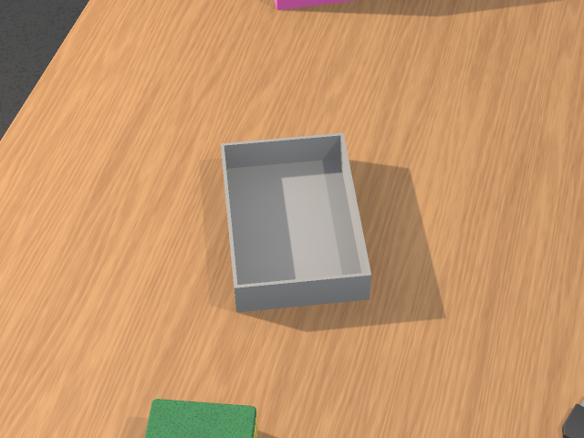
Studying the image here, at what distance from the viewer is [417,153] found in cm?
83.7

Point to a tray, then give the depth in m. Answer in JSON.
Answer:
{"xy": [294, 223], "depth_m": 0.790}

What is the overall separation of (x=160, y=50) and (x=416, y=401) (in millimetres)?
395

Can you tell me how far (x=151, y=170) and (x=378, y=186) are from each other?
0.580ft

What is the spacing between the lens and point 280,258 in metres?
0.77

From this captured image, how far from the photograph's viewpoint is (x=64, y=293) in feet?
2.48

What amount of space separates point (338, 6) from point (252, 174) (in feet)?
0.71

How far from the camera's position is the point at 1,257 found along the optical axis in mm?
775

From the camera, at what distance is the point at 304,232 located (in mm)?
784

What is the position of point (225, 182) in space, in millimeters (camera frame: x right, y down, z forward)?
(-49, -27, 781)

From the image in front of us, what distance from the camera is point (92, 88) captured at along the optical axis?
34.96 inches

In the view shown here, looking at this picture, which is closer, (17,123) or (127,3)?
(17,123)

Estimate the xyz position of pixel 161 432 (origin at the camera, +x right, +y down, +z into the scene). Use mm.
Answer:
(-79, 131, 650)

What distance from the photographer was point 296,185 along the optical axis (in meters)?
0.81

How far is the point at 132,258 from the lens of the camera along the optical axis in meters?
0.77

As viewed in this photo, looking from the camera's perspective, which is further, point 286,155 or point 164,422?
point 286,155

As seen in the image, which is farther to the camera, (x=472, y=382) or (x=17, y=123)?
(x=17, y=123)

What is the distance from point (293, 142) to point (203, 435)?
25.6cm
